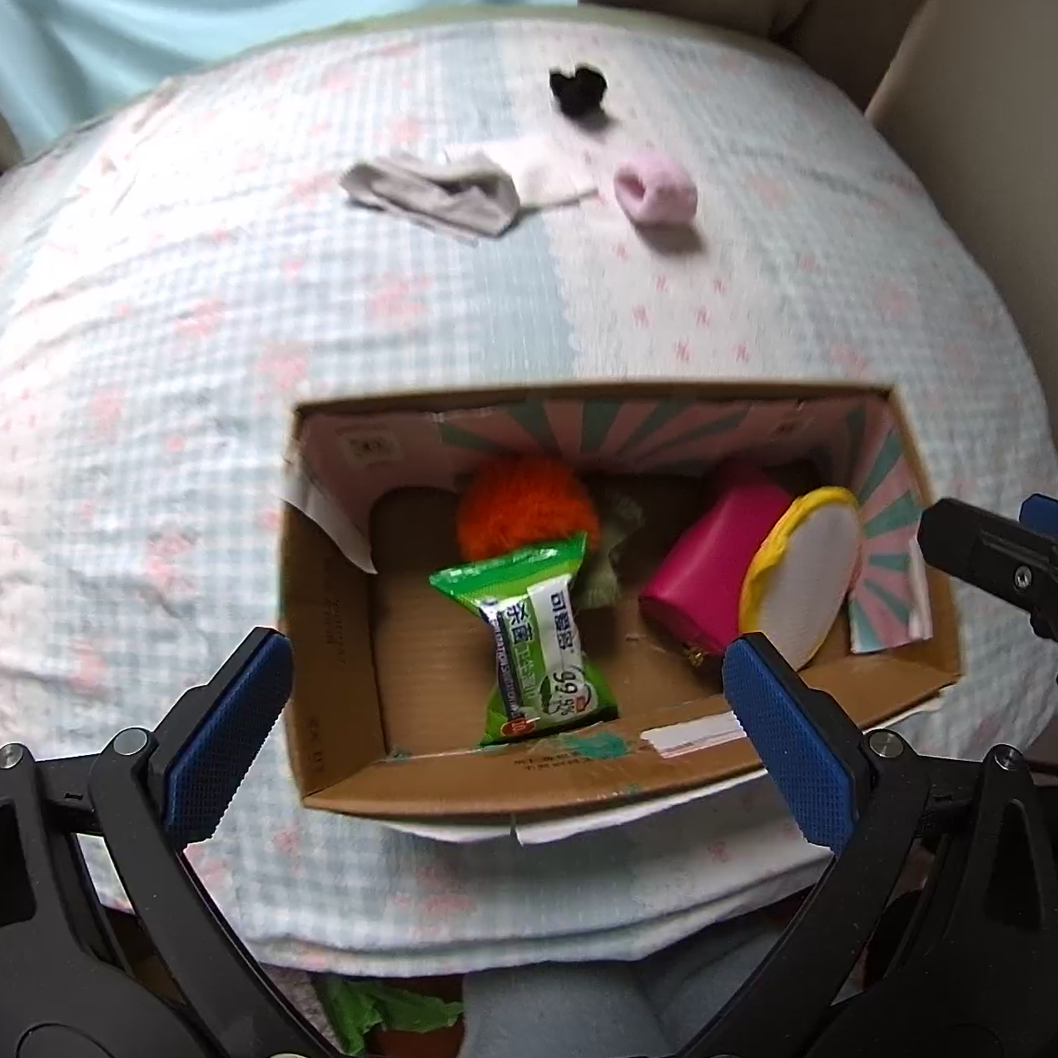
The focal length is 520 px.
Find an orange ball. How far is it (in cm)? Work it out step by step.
Location: (517, 503)
Edge pixels: (457, 513), (590, 498)
Span in the image = sqrt((590 - 457)^2 + (513 - 498)^2) = 134 px
Physical span ≈ 6.6 cm
Distance = focal length * physical span / span in the image = 520 * 6.6 / 134 = 25.6 cm
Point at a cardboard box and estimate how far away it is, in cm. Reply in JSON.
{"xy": [392, 687], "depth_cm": 26.2}
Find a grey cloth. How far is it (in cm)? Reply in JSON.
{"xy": [466, 199], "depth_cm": 36.4}
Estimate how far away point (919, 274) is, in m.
0.373
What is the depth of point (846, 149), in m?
0.429
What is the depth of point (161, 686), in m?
0.259
